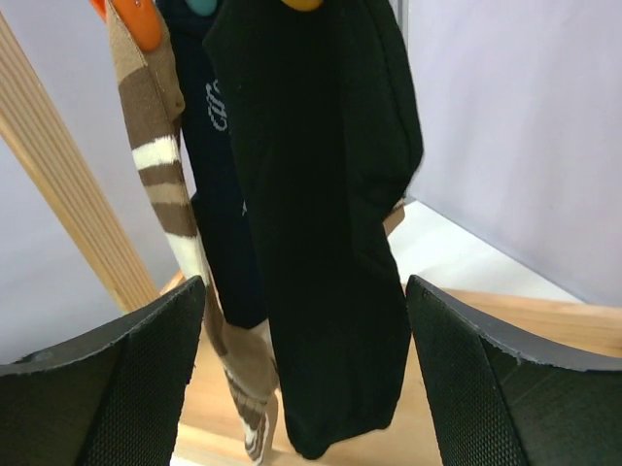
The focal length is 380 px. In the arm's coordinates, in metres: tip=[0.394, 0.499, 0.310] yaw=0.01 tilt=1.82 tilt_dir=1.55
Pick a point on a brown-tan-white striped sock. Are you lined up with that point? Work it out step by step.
Brown-tan-white striped sock: pixel (152, 99)
Going straight down, the gripper lands at: (319, 373)
Error right in the image ≈ -0.048 m
Error up in the image ≈ 0.031 m
Image right, in the arm's axes = (cos(yaw), sin(yaw)) = (cos(0.01), sin(0.01)) = (1.000, 0.010)
Image up, in the arm's axes = (-sin(yaw), cos(yaw)) = (-0.010, 1.000)
Move = error right × image right + error up × image up = -0.048 × (1.000, 0.010) + 0.031 × (-0.010, 1.000) = (-0.048, 0.031) m
Target = tip + move = (0.394, 0.499) + (-0.048, 0.031) = (0.346, 0.530) m
Distance to move = √((-0.048)² + 0.031²) = 0.057 m
Lined up (within 0.02 m)? 0.057 ≥ 0.02, so no
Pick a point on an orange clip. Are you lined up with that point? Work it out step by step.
Orange clip: pixel (139, 15)
Going straight down, the gripper lands at: (319, 373)
Error right in the image ≈ -0.048 m
Error up in the image ≈ 0.044 m
Image right, in the arm's axes = (cos(yaw), sin(yaw)) = (cos(0.01), sin(0.01)) = (1.000, 0.010)
Image up, in the arm's axes = (-sin(yaw), cos(yaw)) = (-0.010, 1.000)
Move = error right × image right + error up × image up = -0.048 × (1.000, 0.010) + 0.044 × (-0.010, 1.000) = (-0.048, 0.044) m
Target = tip + move = (0.394, 0.499) + (-0.048, 0.044) = (0.346, 0.543) m
Distance to move = √((-0.048)² + 0.044²) = 0.065 m
Lined up (within 0.02 m)? 0.065 ≥ 0.02, so no
